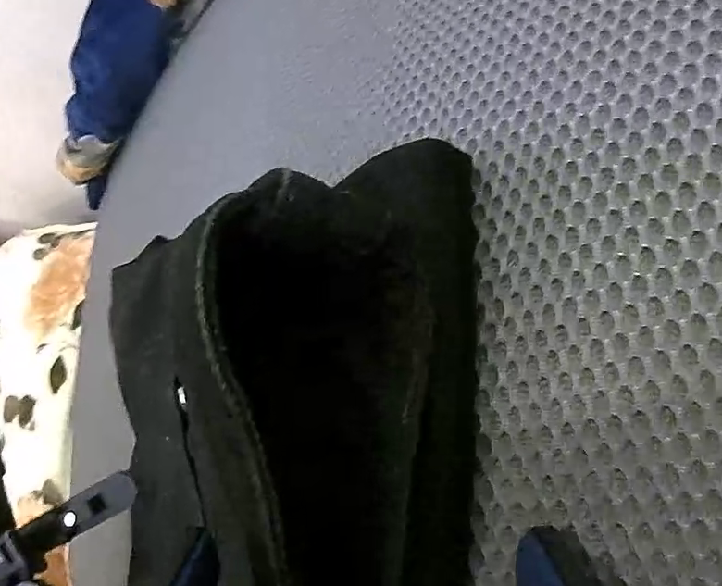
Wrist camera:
> Camera distance of point (678, 151)?
10.5cm.
> what depth is point (652, 48) at
11.3cm.
> Next, the distance between point (669, 345) and point (652, 48).
7.1cm.
> What is the true 3D distance from point (691, 30) to point (678, 151)?
3.2cm.
> Give the depth of point (323, 49) relative to the camera.
25.4cm.
